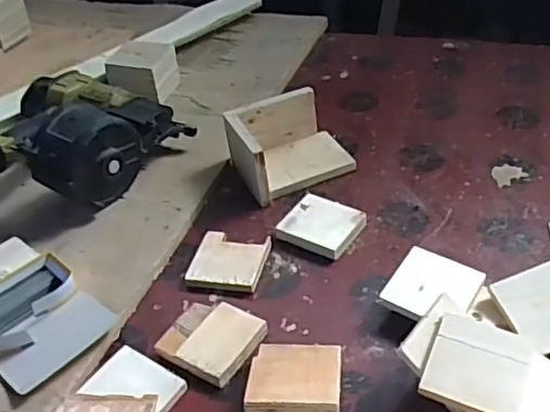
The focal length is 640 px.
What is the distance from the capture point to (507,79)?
1.07 meters

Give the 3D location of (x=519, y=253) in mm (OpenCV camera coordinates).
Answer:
(299, 58, 762)

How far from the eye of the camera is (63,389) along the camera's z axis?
66.9cm

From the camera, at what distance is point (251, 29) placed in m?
1.30

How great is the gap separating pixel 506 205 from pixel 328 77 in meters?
0.43

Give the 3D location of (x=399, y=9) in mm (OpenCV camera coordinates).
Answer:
(429, -677, 2153)

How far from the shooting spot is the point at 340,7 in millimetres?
2127

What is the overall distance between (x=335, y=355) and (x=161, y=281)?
25.4cm

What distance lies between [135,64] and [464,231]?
61.5 cm

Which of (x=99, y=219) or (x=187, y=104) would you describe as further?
(x=187, y=104)

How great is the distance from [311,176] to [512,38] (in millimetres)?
1450

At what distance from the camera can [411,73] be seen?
1104mm

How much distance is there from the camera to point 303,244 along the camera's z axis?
802mm

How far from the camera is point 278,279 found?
775 mm

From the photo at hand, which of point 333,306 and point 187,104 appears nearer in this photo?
point 333,306

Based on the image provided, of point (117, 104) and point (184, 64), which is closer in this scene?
point (117, 104)

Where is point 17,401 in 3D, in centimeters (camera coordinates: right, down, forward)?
(-25.8, 19.7, 66.6)

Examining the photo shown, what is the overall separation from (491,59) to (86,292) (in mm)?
811

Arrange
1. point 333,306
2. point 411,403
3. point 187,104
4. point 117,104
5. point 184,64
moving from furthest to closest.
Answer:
point 184,64 → point 187,104 → point 117,104 → point 333,306 → point 411,403

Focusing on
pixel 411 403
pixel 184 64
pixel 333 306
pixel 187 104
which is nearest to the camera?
pixel 411 403

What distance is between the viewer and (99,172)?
850mm

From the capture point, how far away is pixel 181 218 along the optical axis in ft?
2.86

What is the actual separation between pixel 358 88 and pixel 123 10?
671mm
